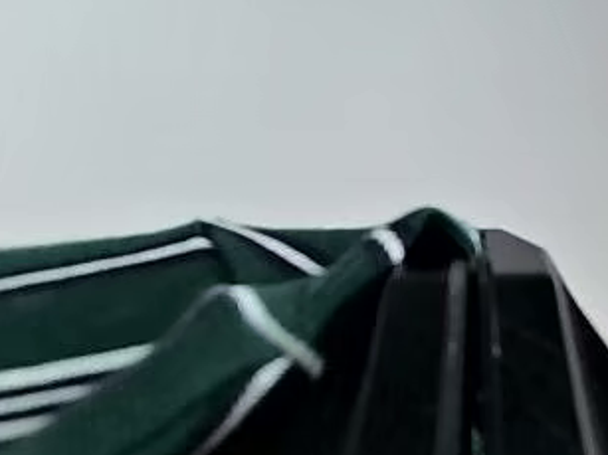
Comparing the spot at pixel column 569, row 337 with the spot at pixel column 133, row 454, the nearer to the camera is the spot at pixel column 569, row 337.
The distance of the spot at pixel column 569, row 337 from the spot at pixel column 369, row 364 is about 2.2 cm.
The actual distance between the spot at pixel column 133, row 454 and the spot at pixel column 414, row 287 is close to 5.0 cm.
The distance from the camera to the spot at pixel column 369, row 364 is 6.6 cm.
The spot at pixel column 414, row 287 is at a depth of 7.4 cm.
